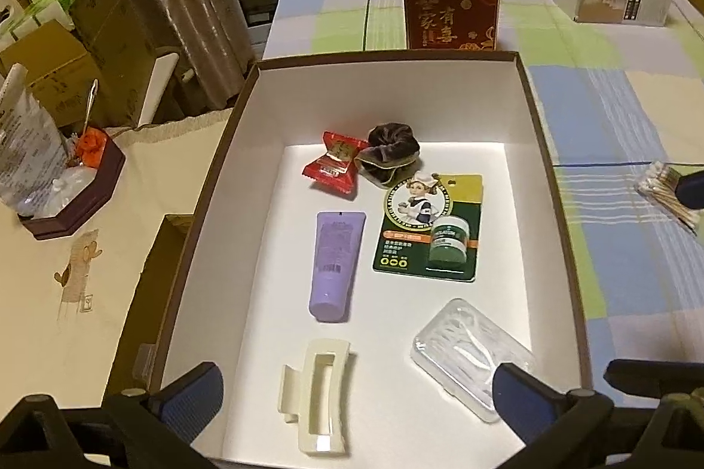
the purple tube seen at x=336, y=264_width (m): 0.035
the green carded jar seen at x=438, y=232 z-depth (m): 0.368
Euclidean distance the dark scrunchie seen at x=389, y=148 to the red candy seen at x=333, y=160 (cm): 5.7
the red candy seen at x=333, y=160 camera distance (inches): 16.7
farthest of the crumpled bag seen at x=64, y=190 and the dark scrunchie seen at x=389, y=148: crumpled bag
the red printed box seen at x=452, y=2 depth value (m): 0.419
